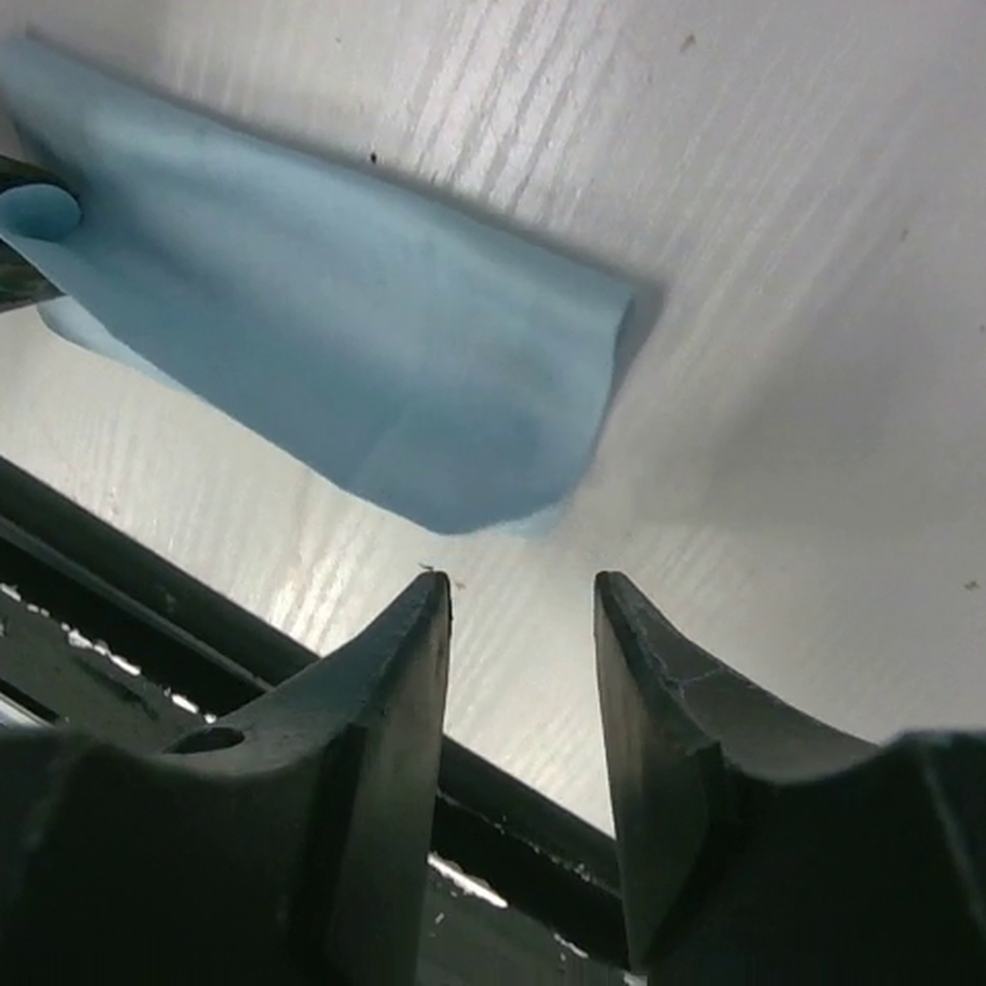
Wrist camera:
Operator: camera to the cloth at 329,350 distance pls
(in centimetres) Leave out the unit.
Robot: 17.0
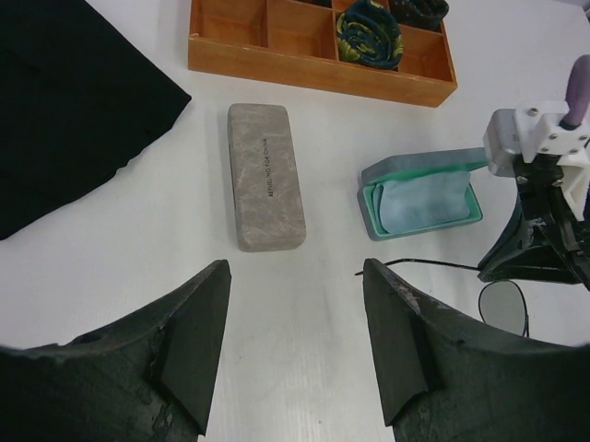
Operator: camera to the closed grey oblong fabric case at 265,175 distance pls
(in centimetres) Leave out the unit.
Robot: 36.9
